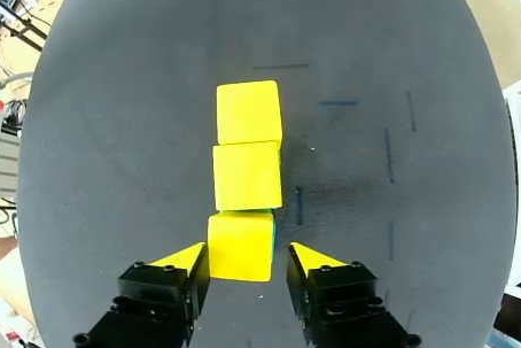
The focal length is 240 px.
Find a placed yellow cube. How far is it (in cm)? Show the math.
Position in the image: (247, 106)
Edges: (217, 114), (280, 114)
Apparent size = 280 - 217 = 63 px
True size: about 3.0 cm
Depth = focal length * true size / apparent size = 240 * 3.0 / 63 = 11.4 cm
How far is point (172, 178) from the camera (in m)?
0.201
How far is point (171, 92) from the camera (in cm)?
21.2
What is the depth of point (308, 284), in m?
0.073
